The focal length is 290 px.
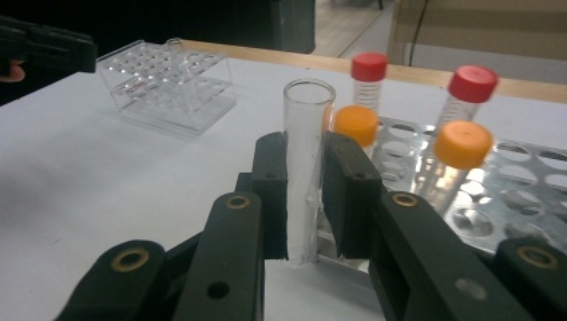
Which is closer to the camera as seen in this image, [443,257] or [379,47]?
[443,257]

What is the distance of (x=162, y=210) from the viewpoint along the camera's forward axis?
10.64 inches

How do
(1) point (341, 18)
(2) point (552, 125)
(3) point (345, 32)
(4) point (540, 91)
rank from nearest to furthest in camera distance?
(2) point (552, 125) → (4) point (540, 91) → (3) point (345, 32) → (1) point (341, 18)

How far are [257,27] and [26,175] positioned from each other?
138.9 centimetres

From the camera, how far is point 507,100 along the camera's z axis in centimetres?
36.4

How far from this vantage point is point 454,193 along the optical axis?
13.6 cm

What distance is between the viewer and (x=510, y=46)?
49.02 inches

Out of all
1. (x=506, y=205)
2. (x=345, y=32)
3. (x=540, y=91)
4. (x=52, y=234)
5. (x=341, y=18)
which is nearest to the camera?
(x=506, y=205)

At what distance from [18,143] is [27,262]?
0.213 m

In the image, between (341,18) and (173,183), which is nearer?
(173,183)

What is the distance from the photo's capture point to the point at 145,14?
1114 millimetres

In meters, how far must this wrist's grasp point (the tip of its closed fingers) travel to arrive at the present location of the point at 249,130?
0.255

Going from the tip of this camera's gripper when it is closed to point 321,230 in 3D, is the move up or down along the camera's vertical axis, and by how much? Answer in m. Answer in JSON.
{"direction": "down", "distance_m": 0.040}

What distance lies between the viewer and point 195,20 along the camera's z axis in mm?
1324

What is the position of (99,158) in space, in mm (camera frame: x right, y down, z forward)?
(-213, -2, 336)

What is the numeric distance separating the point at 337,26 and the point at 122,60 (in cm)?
273.0

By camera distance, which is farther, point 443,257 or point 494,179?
point 494,179

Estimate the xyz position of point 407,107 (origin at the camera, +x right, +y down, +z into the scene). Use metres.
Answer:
(0.158, -0.067, 0.369)

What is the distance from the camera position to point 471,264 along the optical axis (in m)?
0.052

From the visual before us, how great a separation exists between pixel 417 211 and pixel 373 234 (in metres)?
0.016

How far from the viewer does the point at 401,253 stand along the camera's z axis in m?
0.060

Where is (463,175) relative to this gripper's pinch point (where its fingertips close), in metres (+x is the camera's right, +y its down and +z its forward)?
(0.070, 0.000, 0.014)

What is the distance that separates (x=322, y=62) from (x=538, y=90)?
33.0 centimetres

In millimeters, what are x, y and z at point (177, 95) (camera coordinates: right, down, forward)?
(-124, -76, 339)

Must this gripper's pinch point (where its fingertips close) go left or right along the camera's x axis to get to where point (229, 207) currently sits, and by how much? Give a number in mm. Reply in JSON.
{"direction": "left", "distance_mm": 22}

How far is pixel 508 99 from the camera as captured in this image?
368 mm

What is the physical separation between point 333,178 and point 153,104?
0.348 metres
